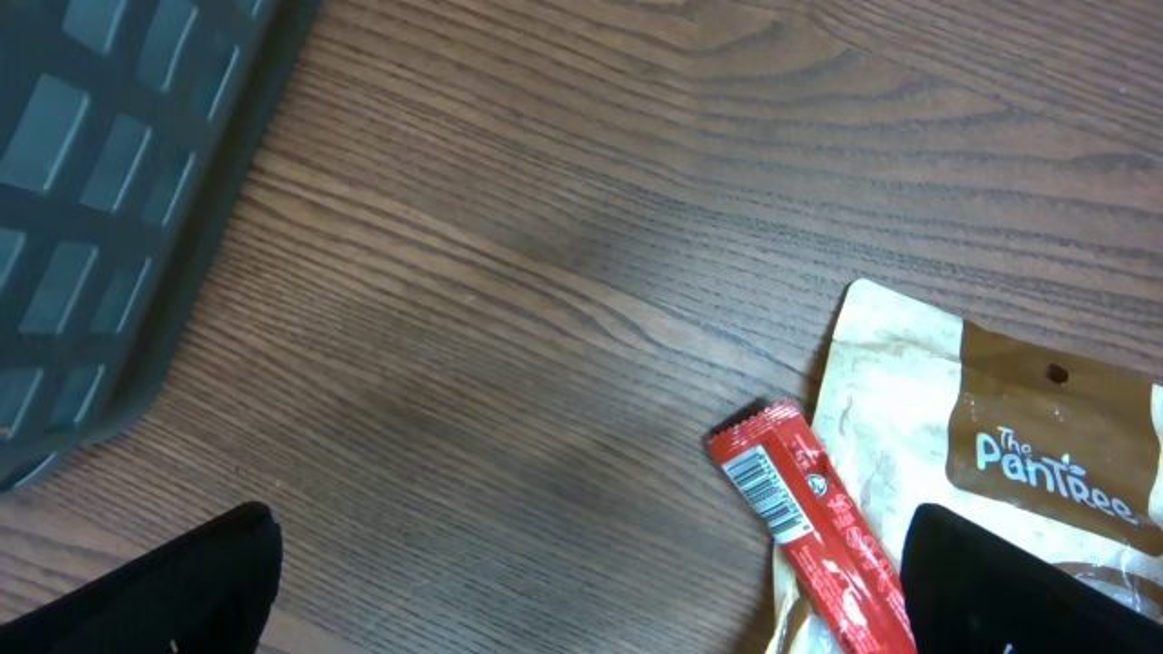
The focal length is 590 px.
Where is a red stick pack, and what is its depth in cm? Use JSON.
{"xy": [769, 455], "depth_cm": 20.6}
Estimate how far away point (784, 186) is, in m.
0.225
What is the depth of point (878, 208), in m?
0.223
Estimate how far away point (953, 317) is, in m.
0.219
